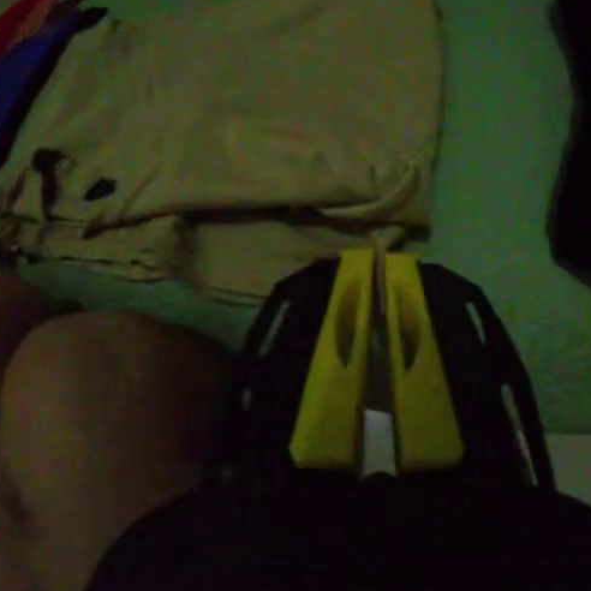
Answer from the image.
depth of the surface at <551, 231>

roughly 14.9 centimeters

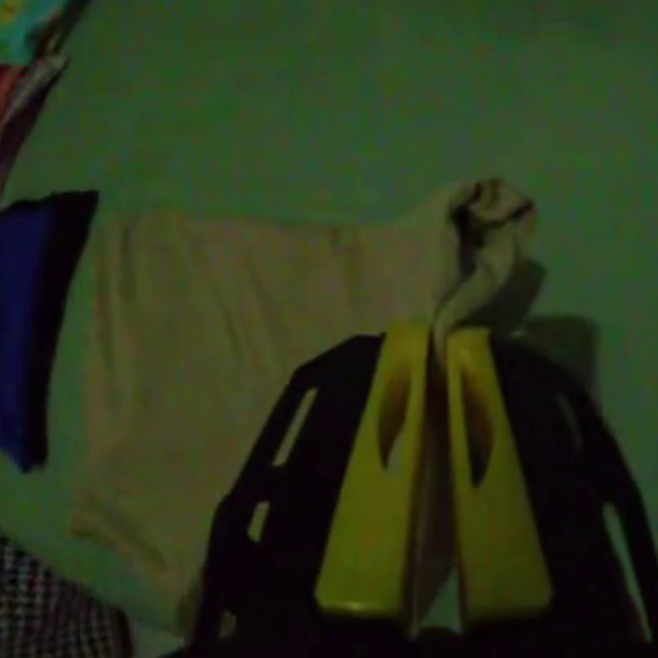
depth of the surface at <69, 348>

roughly 51.4 centimeters

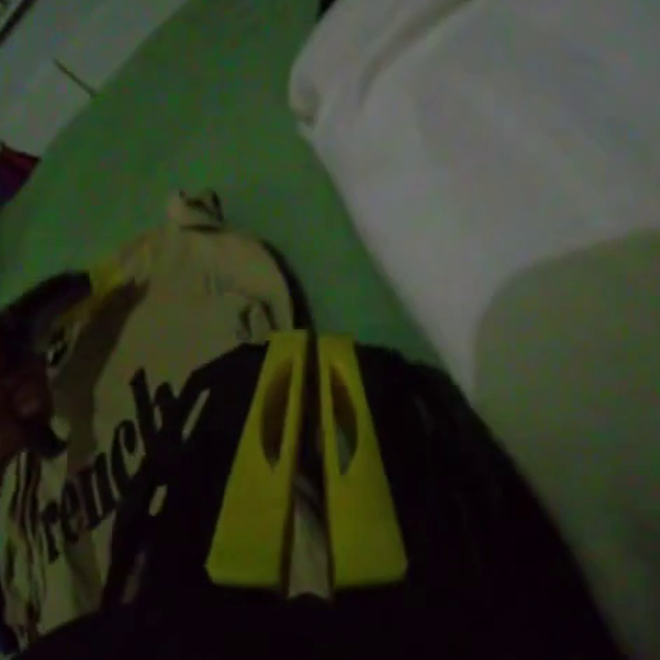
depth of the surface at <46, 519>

roughly 35.9 centimeters

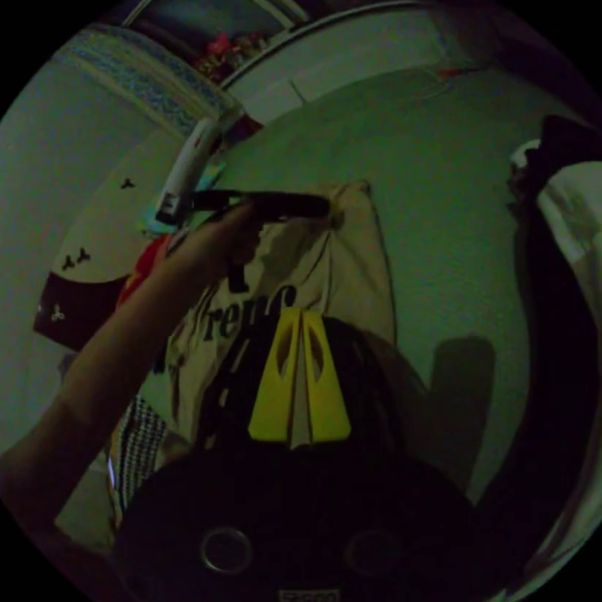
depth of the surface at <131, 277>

roughly 76.7 centimeters

